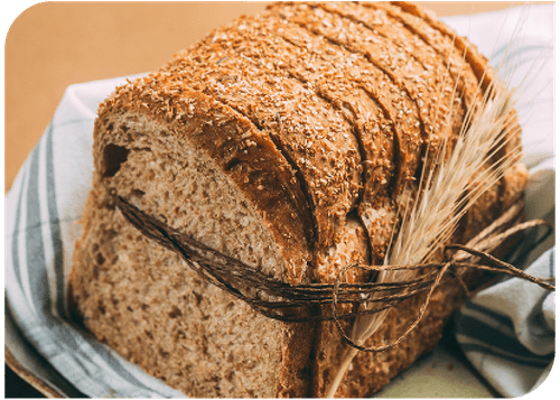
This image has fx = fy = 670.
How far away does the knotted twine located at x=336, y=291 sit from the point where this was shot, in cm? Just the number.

22.6

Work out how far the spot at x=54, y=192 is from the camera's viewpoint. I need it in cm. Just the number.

31.6

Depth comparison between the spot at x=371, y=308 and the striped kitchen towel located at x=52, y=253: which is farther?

striped kitchen towel located at x=52, y=253

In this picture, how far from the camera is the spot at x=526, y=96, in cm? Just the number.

34.9

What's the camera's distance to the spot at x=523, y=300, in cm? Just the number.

28.7

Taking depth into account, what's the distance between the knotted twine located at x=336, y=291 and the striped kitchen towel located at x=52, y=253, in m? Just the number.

0.150

